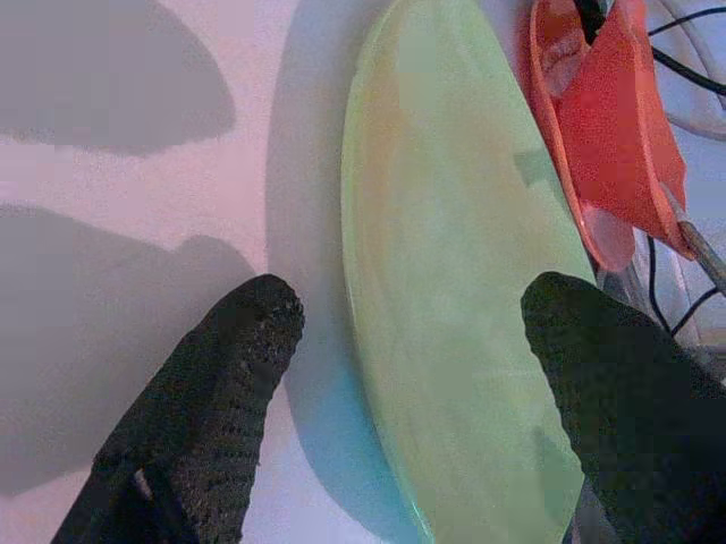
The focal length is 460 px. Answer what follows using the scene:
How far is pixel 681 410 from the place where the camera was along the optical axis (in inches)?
2.36

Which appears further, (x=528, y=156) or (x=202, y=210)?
(x=528, y=156)

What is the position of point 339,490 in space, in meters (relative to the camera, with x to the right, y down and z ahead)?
(-0.006, 0.054, 0.112)

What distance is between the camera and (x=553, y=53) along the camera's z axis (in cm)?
27.8

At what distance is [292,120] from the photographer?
11.9cm

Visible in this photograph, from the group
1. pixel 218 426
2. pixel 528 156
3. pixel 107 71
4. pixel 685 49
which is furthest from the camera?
pixel 685 49

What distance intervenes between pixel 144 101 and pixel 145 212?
0.075 ft

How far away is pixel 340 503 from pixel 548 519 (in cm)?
11.9

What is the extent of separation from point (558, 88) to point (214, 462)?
0.292 metres

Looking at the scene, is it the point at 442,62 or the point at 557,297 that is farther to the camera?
the point at 442,62

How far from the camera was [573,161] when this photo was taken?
28.4cm

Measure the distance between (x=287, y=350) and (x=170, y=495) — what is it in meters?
0.044

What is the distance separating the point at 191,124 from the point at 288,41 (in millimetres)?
41

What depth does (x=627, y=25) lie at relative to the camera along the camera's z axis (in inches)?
9.93

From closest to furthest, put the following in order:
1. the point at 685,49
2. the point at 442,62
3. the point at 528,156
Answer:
the point at 442,62
the point at 528,156
the point at 685,49

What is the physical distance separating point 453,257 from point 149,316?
109mm

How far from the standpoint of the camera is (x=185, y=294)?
9.3cm

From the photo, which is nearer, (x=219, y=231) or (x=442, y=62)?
(x=219, y=231)

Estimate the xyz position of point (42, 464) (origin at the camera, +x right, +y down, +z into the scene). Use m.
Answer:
(-0.050, 0.030, 0.071)

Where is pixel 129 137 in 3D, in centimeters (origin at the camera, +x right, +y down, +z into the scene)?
(-4.6, -2.6, 8.9)

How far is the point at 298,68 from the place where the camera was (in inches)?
4.86

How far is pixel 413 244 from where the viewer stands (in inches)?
5.78

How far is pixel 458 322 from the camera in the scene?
0.531ft
